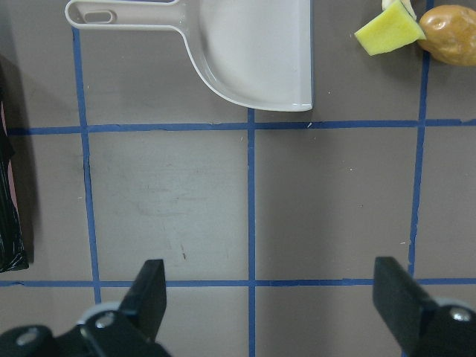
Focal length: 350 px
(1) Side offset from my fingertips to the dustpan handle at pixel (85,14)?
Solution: 19.7 cm to the left
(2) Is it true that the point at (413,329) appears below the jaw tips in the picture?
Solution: yes
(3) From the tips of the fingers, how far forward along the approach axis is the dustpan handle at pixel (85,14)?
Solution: 26.8 cm
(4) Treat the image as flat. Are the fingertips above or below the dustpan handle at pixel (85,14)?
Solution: below
